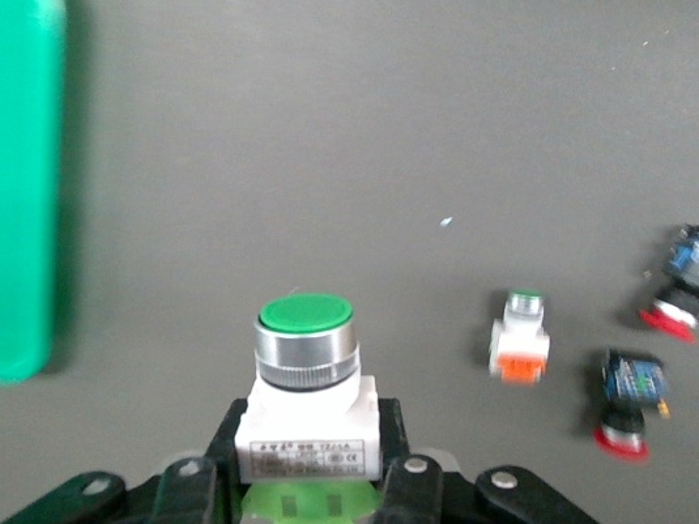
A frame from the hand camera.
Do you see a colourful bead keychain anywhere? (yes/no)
No.

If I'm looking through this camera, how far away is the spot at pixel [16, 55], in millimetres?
~378 mm.

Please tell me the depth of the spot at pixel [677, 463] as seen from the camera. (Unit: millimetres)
~406 mm.

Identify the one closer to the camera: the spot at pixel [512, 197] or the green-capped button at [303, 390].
The green-capped button at [303, 390].

